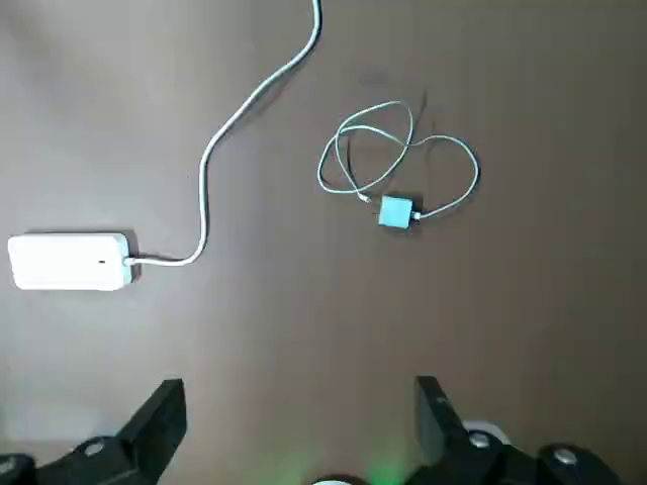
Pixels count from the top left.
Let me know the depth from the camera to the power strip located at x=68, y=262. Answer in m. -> Roughly 0.61 m.
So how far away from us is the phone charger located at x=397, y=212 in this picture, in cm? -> Looks like 57 cm.
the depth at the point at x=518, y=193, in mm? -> The depth is 579 mm.
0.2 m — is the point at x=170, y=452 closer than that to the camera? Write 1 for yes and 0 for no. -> 1
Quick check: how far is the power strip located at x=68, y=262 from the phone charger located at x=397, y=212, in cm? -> 52 cm
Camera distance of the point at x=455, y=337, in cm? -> The depth is 63 cm.
